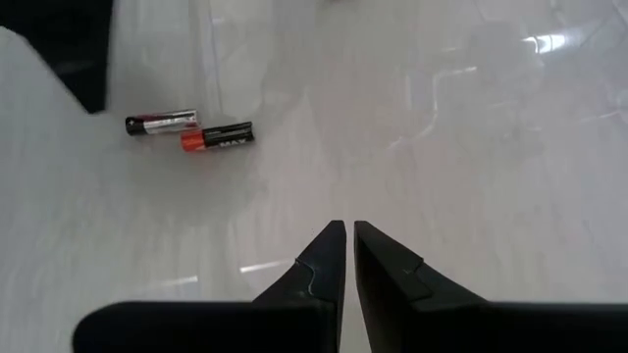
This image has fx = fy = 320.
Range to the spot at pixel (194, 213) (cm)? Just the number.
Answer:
21.1
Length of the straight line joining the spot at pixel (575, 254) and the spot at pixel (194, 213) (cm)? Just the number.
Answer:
24.5
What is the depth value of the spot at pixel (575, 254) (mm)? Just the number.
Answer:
200
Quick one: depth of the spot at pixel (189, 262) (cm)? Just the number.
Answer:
19.9
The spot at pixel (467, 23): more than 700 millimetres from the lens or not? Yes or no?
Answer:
No
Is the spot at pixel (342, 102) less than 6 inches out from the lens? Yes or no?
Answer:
No
